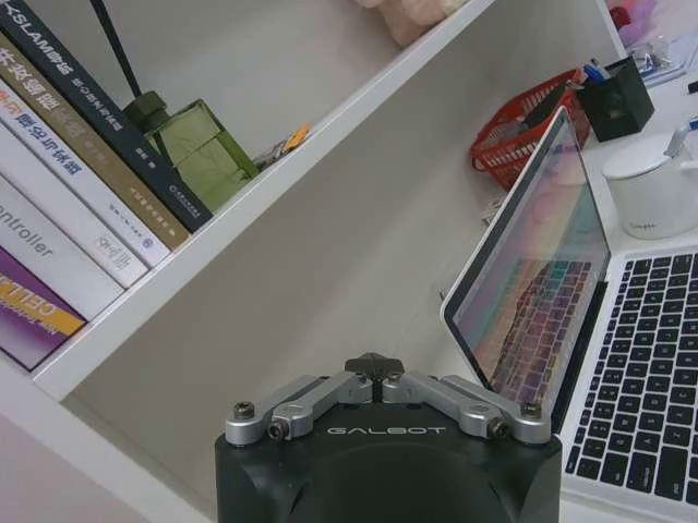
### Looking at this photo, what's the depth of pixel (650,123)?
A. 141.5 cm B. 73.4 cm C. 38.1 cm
B. 73.4 cm

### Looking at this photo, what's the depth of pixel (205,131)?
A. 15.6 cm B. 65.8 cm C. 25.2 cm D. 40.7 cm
D. 40.7 cm

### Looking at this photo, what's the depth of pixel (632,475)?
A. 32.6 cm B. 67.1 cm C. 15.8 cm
A. 32.6 cm

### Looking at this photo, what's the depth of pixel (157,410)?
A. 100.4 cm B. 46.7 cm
B. 46.7 cm

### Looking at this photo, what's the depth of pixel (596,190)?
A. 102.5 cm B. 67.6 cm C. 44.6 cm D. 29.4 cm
B. 67.6 cm

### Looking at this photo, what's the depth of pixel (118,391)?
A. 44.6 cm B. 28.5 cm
A. 44.6 cm

